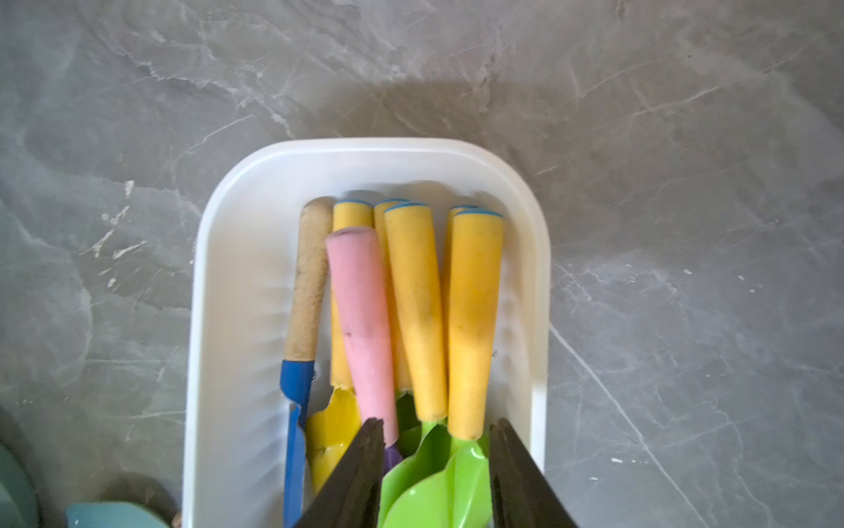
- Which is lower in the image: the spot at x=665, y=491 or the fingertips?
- In the image, the spot at x=665, y=491 appears lower than the fingertips.
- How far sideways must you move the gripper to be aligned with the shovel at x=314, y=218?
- 2.8in to the left, more or less.
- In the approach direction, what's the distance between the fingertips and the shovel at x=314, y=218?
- Something like 4.4in.
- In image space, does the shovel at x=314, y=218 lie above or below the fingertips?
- The shovel at x=314, y=218 appears above the fingertips in the 2D image.
